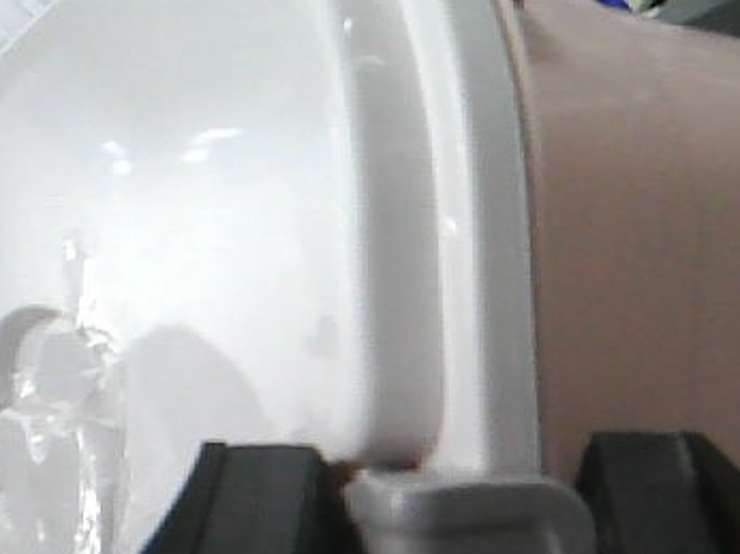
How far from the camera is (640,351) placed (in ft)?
0.419

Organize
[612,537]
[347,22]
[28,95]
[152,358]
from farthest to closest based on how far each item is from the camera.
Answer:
[28,95] → [152,358] → [347,22] → [612,537]

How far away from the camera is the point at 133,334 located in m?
0.174

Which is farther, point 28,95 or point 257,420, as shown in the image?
point 28,95

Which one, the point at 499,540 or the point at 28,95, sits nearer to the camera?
the point at 499,540

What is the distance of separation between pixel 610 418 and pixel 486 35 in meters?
0.047

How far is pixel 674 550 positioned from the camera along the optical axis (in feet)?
0.302

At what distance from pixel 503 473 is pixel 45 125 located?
14.1 centimetres

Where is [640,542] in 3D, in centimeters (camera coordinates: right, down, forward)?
(2.4, 2.3, 9.3)

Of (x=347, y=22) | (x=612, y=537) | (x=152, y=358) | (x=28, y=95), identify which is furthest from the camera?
(x=28, y=95)

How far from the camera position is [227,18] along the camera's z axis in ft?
0.494

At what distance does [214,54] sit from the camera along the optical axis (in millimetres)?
153

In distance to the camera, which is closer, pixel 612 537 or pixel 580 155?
pixel 612 537

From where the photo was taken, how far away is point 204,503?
0.323 ft

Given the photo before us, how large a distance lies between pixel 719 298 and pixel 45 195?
135 millimetres

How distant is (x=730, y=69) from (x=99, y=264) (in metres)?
0.111

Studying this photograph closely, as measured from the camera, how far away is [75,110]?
20.2 cm

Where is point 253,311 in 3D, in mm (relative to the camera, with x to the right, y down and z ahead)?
(-15, 4, 139)

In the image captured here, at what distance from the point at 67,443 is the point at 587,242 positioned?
0.108 meters

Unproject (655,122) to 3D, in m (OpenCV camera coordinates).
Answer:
(0.038, -0.020, 0.138)

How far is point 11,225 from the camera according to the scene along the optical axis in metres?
0.230

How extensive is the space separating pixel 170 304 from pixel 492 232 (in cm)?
6.5

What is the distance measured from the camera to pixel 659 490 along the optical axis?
99mm
